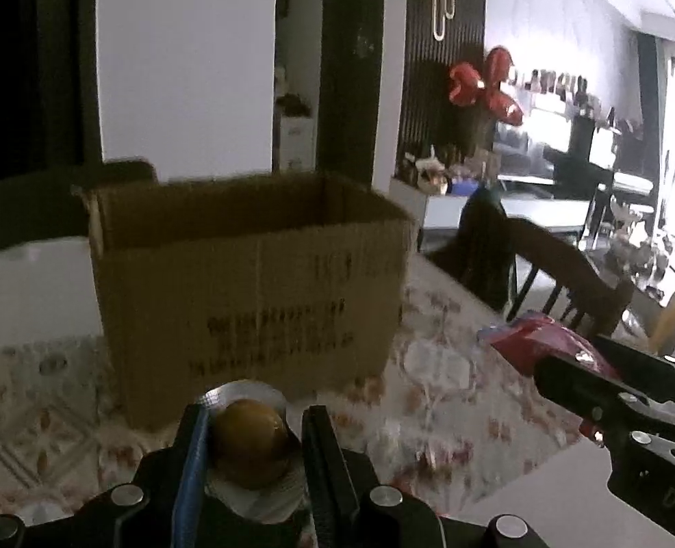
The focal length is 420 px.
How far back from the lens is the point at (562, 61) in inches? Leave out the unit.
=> 113.6
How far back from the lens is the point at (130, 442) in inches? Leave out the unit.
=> 10.5
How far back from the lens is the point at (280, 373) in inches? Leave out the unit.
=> 12.3
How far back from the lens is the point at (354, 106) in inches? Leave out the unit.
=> 117.8
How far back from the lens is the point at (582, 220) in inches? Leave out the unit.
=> 128.6
